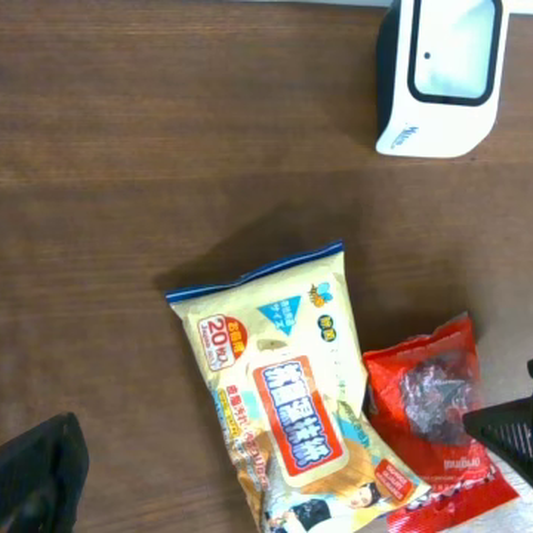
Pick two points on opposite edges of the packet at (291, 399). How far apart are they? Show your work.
Actual size ≈ 11.1 cm
Opposite edges: (223, 424), (365, 374)
Apparent size = sqrt((365 - 223)^2 + (424 - 374)^2) = 151 px
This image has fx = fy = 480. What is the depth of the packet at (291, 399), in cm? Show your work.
Distance = focal length * actual size / apparent size = 480 * 11.1 / 151 = 35.3 cm
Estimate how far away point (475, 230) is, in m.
0.45
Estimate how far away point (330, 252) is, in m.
0.37
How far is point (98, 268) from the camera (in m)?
0.36
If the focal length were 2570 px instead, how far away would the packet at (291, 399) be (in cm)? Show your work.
Distance = focal length * actual size / apparent size = 2570 * 11.1 / 151 = 188.9 cm
